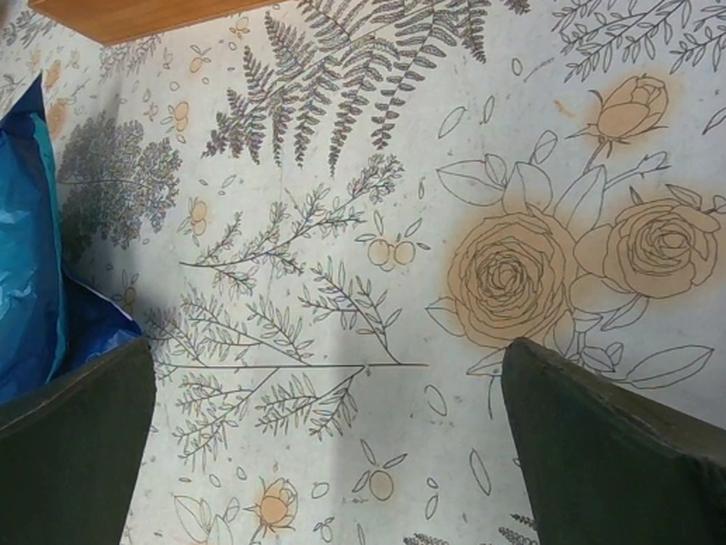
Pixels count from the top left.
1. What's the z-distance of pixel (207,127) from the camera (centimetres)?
about 28.4 cm
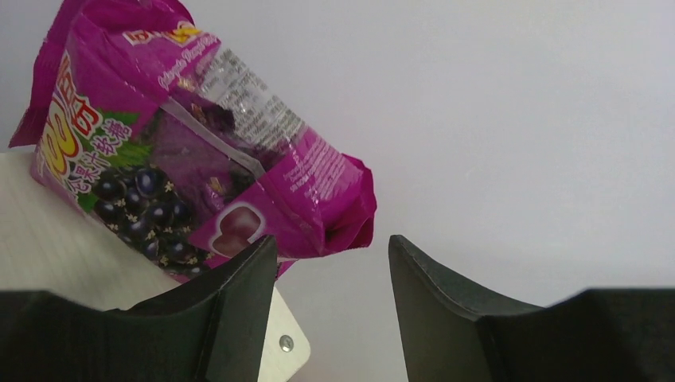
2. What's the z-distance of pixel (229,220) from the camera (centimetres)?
about 16.0 cm
